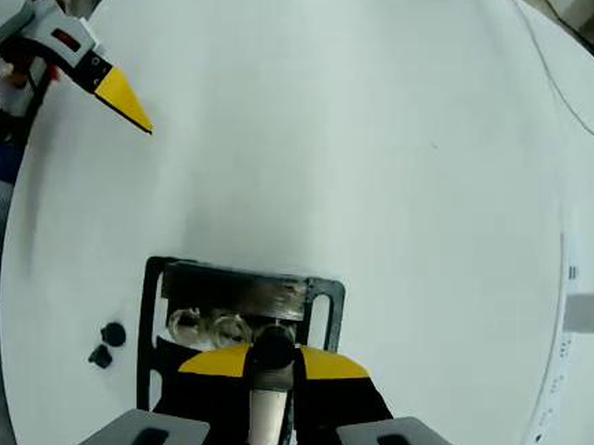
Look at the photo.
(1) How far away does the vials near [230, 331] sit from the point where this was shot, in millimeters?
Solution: approx. 135 millimeters
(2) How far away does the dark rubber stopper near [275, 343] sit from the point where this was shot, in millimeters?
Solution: approx. 120 millimeters
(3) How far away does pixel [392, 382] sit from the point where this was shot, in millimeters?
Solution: approx. 181 millimeters
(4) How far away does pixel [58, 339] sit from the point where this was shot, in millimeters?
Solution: approx. 166 millimeters
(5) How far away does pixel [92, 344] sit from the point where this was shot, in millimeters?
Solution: approx. 169 millimeters
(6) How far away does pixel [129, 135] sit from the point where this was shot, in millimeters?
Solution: approx. 200 millimeters
